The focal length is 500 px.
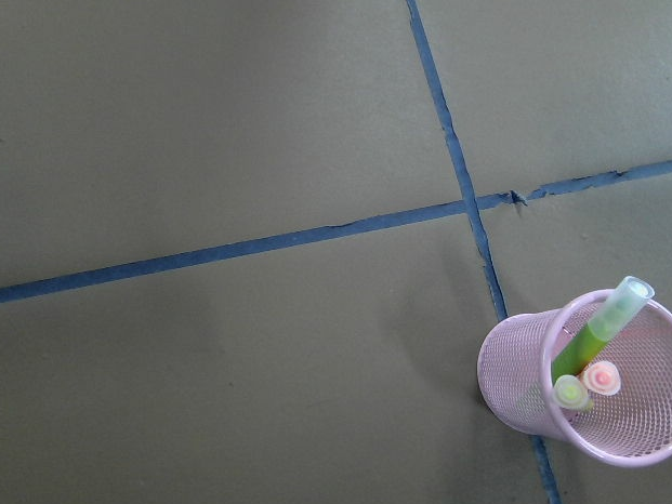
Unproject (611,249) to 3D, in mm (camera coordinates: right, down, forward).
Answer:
(210, -2, 382)

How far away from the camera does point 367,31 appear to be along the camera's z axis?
0.404m

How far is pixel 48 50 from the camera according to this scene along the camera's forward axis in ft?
1.233

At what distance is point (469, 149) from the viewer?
39.0 centimetres

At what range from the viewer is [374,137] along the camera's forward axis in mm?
384

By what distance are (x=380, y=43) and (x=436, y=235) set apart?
0.162 meters

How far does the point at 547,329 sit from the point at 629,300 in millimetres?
41

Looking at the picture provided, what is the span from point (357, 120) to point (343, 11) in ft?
0.315

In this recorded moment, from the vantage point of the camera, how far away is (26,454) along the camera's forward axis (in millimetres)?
315

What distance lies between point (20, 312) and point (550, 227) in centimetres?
38.0

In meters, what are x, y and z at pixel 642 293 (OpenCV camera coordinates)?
(0.152, 0.021, 0.248)

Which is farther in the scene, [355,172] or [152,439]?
[355,172]

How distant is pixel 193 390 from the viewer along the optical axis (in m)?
0.332

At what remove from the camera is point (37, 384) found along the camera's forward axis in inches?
12.78

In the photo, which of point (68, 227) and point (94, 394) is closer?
point (94, 394)

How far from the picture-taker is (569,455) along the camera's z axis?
0.344m

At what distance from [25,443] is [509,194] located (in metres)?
0.373

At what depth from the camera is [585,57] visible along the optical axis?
419 mm

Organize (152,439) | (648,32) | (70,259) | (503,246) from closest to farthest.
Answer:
(152,439)
(70,259)
(503,246)
(648,32)

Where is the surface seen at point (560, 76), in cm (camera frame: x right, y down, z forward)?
(18.4, -14.4, 41.2)

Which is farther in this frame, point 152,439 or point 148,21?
point 148,21

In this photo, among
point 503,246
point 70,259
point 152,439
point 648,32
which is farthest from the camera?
point 648,32

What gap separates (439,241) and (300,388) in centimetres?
14.5
